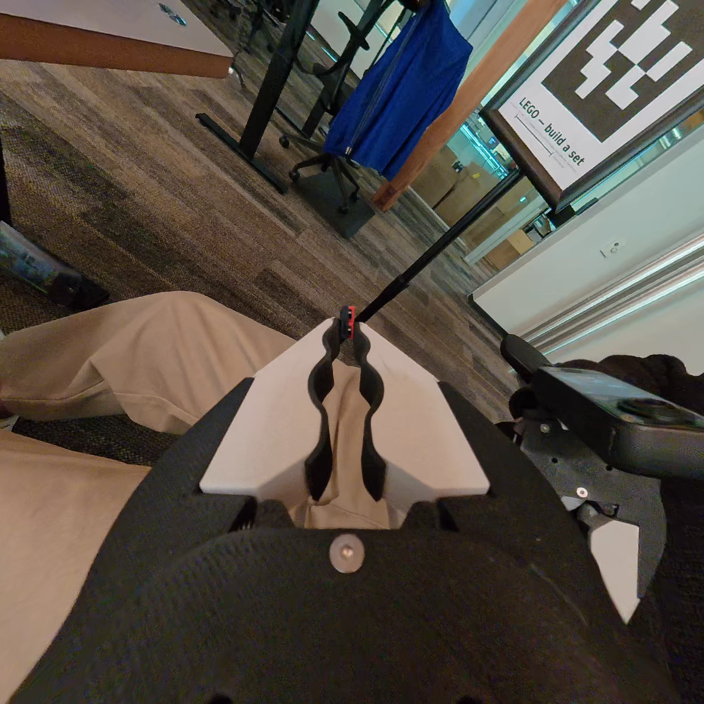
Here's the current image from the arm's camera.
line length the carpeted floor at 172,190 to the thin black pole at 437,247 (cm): 117.3
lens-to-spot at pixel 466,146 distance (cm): 368.1
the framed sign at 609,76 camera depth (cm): 42.7
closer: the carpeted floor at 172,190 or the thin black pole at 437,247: thin black pole
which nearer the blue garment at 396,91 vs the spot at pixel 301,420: spot at pixel 301,420
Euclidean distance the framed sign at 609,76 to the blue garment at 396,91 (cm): 140.8
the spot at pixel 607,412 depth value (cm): 13.2
